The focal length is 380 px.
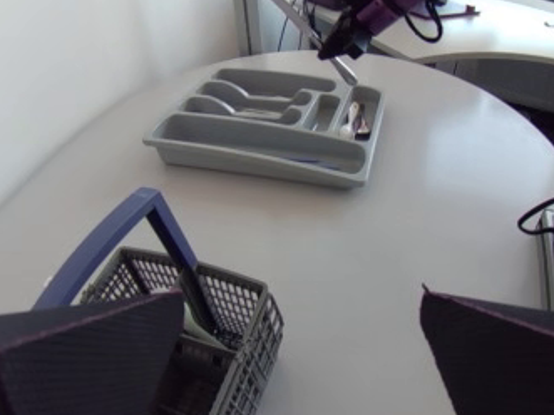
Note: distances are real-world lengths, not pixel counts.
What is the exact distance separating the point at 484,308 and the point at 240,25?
1.003 m

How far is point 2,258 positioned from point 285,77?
0.621 m

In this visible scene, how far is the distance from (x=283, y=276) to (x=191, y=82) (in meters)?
0.612

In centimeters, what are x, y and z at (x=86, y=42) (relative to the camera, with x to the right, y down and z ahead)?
(-43.2, -36.4, 71.7)

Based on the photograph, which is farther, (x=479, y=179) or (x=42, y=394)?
(x=479, y=179)

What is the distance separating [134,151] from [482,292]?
24.01 inches

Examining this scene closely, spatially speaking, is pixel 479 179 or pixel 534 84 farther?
pixel 534 84

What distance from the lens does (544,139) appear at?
0.586 metres

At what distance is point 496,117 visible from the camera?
649mm

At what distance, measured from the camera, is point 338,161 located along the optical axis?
0.574m

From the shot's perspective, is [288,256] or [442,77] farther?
[442,77]

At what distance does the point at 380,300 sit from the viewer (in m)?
0.398

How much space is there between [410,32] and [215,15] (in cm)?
63.9

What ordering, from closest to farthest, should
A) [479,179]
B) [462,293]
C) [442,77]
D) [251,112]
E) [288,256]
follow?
[462,293], [288,256], [479,179], [251,112], [442,77]

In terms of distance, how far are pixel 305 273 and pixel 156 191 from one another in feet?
0.781

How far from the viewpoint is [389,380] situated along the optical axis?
12.97 inches

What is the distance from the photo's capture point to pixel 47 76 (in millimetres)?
649

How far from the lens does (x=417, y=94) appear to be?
0.729 metres

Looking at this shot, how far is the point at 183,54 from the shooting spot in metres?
1.048

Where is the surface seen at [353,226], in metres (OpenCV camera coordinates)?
(0.099, 0.025, 0.482)

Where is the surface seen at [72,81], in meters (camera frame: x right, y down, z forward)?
(-0.452, -0.274, 0.716)

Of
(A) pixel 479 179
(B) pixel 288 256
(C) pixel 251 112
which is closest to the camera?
(B) pixel 288 256

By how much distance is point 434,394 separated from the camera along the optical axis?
31.1 cm
